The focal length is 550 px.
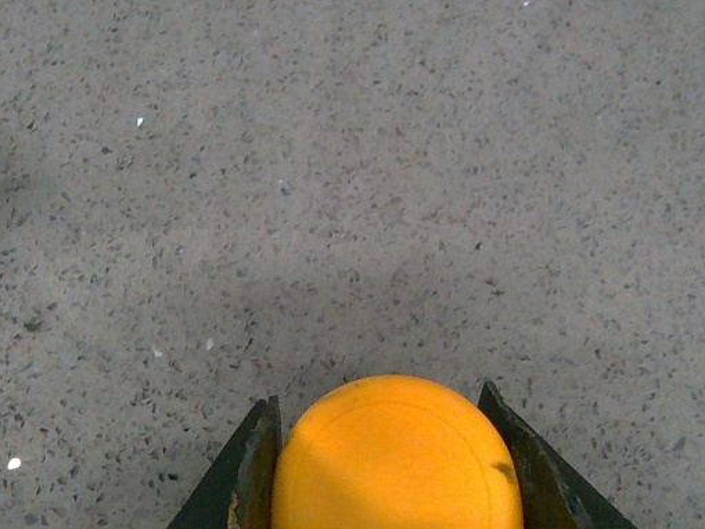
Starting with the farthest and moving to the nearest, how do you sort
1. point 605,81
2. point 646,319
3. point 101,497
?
point 605,81
point 646,319
point 101,497

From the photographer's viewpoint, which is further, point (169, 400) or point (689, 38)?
point (689, 38)

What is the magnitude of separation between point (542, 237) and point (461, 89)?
0.071 meters

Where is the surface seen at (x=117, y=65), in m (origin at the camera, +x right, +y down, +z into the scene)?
(-0.088, -0.074, 0.205)

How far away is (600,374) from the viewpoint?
183mm

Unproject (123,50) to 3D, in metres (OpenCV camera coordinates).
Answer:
(-0.087, -0.081, 0.209)

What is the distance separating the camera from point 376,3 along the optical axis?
244 millimetres

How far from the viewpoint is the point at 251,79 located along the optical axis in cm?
21.4

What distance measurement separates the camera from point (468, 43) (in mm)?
243

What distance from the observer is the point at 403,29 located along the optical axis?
0.787 feet

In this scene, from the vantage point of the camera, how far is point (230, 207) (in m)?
0.188

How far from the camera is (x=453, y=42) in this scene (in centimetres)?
24.2

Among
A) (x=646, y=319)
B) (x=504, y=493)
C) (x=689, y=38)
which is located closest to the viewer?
(x=504, y=493)

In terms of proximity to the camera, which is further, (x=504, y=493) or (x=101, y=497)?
(x=101, y=497)

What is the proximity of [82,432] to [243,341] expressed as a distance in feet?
0.170

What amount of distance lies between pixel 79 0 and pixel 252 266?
13.4 cm

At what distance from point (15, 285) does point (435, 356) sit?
5.19 inches

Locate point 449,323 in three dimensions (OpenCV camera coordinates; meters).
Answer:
(0.031, 0.019, 0.182)

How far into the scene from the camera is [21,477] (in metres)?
0.140

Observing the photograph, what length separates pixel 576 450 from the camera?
0.558ft

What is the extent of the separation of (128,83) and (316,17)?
0.083 meters

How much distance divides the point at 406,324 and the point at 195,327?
67 mm
